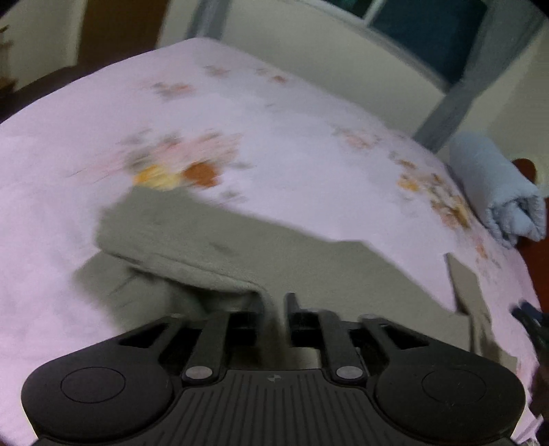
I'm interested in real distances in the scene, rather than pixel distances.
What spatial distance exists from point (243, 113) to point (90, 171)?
1.161 feet

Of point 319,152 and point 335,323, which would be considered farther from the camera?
point 319,152

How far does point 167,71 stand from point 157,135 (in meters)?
0.332

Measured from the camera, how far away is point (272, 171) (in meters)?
0.403

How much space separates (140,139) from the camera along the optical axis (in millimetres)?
329

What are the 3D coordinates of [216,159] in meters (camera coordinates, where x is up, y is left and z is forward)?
(0.121, 0.087, 0.371)

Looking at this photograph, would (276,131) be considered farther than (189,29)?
No

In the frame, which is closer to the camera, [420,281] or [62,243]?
[62,243]

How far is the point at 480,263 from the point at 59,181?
88.4 centimetres

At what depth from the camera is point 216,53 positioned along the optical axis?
79.7 centimetres

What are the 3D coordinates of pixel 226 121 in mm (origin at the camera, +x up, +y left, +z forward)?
(227, 93, 457)

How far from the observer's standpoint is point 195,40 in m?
0.835

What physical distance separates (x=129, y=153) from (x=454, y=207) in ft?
2.955

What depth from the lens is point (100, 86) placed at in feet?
1.226

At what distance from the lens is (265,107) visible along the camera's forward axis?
22.74 inches

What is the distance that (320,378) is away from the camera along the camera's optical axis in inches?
2.45

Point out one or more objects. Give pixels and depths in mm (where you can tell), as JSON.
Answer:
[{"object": "rolled light-blue quilt", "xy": [497, 192]}, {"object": "pink flowered bed sheet", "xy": [275, 113], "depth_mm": 568}]

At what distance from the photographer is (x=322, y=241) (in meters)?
0.315
